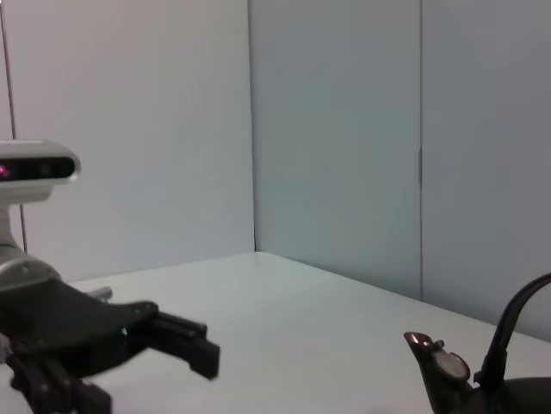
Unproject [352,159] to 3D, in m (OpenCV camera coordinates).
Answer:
(0.109, -0.075, 0.793)

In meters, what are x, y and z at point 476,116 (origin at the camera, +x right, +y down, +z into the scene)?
(0.230, -0.109, 0.619)

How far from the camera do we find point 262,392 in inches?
18.12

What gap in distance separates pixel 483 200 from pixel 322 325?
243 millimetres

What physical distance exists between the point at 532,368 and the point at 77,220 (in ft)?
2.166

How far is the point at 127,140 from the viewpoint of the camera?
0.853m

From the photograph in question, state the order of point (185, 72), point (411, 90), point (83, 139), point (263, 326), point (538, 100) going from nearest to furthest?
1. point (538, 100)
2. point (263, 326)
3. point (411, 90)
4. point (83, 139)
5. point (185, 72)

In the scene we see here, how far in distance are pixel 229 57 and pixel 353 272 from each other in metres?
0.441

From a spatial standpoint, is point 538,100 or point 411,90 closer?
point 538,100

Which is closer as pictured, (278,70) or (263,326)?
(263,326)

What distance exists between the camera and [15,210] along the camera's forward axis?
78.1 cm

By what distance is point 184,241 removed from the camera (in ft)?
3.065

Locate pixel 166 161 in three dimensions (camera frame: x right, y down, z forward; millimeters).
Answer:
(-197, -80, 895)

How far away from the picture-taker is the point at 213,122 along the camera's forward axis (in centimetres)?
93.7

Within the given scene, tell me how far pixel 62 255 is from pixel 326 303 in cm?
42.4

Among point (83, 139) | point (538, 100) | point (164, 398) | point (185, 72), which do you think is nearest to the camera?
point (164, 398)

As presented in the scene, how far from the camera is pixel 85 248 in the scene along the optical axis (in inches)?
32.98

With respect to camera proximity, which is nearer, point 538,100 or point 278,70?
point 538,100

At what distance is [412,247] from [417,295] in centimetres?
6.9

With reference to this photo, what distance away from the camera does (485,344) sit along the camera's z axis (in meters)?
0.552

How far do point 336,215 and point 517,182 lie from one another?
308 mm

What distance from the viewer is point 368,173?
2.526ft

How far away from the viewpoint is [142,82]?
854mm
